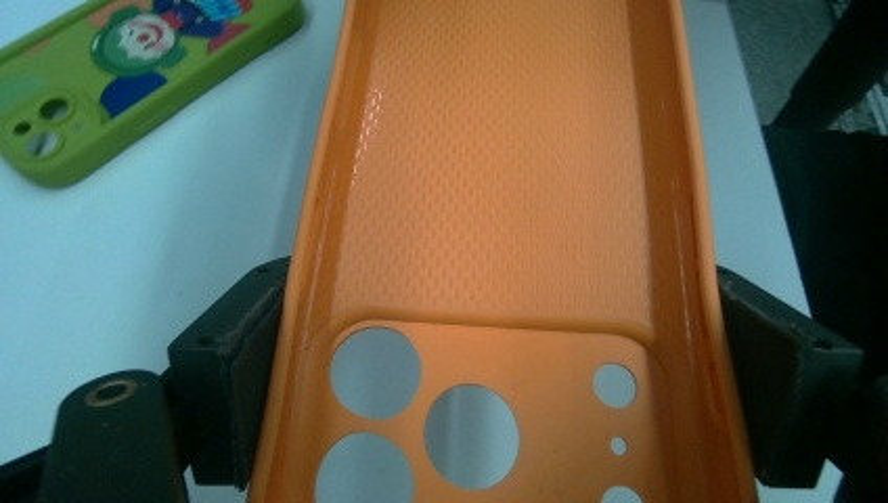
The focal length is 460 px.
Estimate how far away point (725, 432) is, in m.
0.068
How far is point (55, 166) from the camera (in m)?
0.188
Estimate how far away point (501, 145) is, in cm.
9.6
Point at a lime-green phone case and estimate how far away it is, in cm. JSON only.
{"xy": [116, 66], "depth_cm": 20.9}
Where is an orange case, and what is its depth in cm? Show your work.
Pixel: (507, 237)
Edges: (295, 249), (710, 251)
Size in the image = √((710 − 295)² + (251 − 249)²) = 415 px
Physical size ≈ 7.3 cm
Distance from the camera = focal length × physical size ÷ size in the image = 460 × 7.3 ÷ 415 = 8.1 cm
